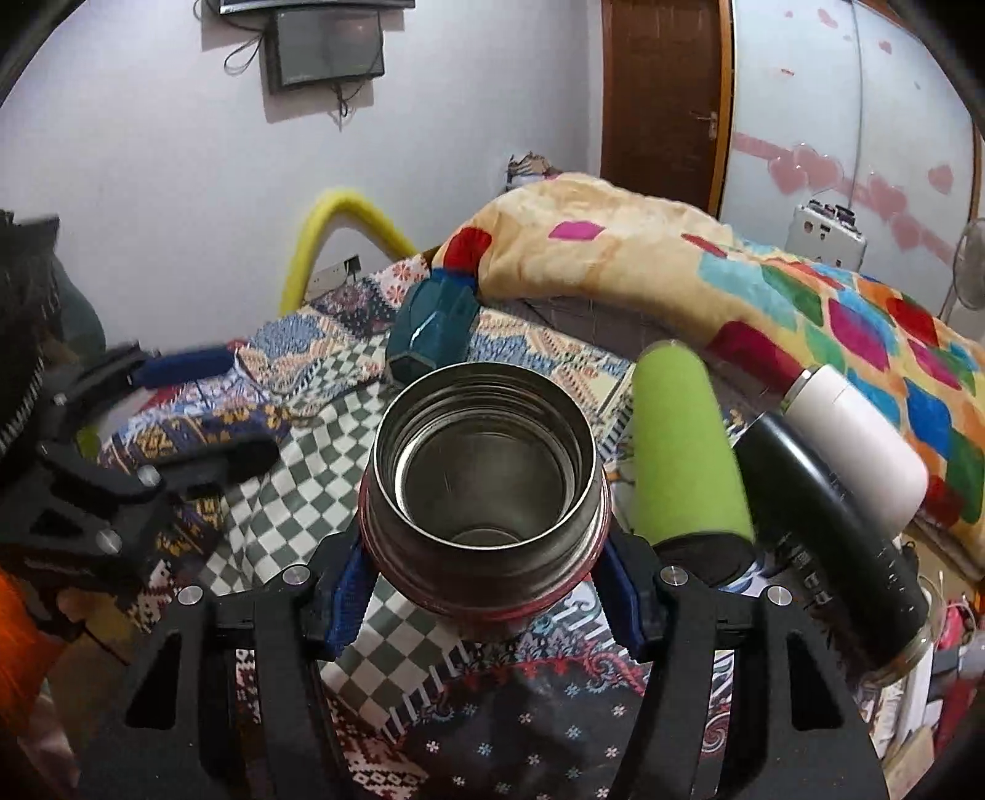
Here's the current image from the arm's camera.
Width of the cup please. (in meters) 0.062 metres.
Need depth of the cup from the camera. (in meters) 0.128 metres.
